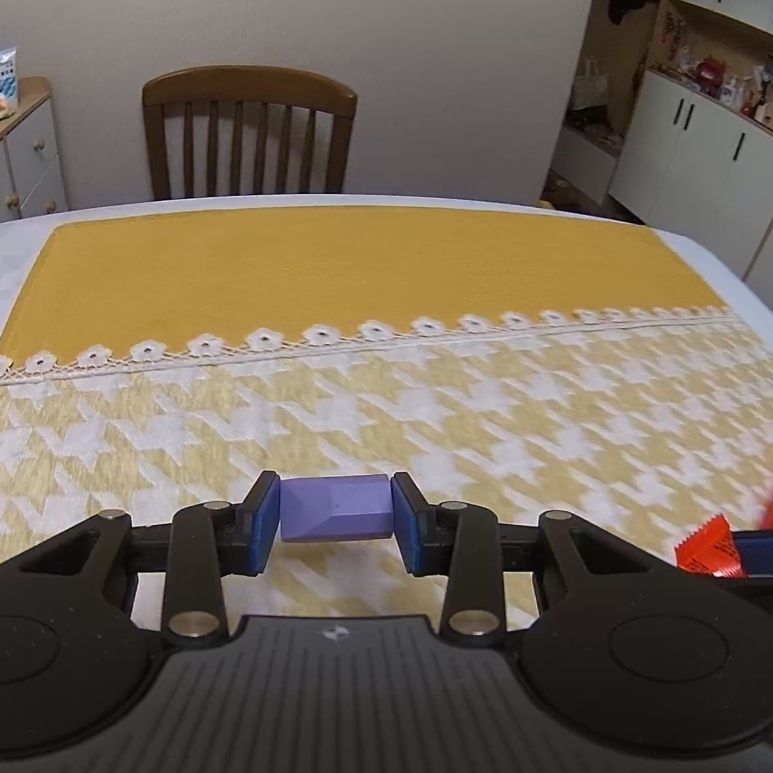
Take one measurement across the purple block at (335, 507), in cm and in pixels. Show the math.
True size ~ 1.9 cm
Edge pixels: (334, 476), (337, 540)
Apparent size = sqrt((337 - 334)**2 + (540 - 476)**2) = 64 px
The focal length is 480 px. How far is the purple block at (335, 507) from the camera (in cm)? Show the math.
Depth = focal length * true size / apparent size = 480 * 1.9 / 64 = 14.2 cm
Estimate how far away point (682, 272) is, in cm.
43.2
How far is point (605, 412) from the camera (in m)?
0.268
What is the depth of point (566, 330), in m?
0.322
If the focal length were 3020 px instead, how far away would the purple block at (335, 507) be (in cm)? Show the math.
Depth = focal length * true size / apparent size = 3020 * 1.9 / 64 = 89.7 cm
